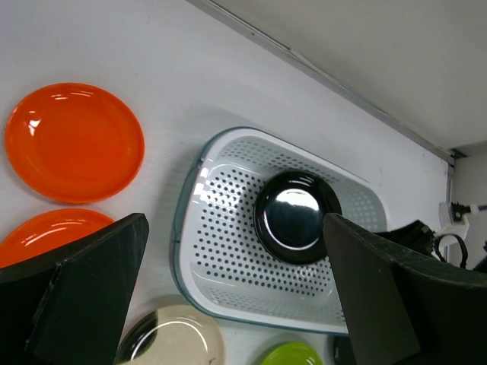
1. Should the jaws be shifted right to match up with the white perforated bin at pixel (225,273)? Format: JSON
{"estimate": false}
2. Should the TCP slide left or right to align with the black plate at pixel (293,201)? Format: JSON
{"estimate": "right"}
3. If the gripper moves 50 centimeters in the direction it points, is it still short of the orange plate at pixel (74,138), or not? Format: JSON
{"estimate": false}
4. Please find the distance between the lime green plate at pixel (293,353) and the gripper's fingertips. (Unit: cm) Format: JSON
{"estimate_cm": 42.7}
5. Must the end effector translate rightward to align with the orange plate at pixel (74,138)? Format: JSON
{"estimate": false}
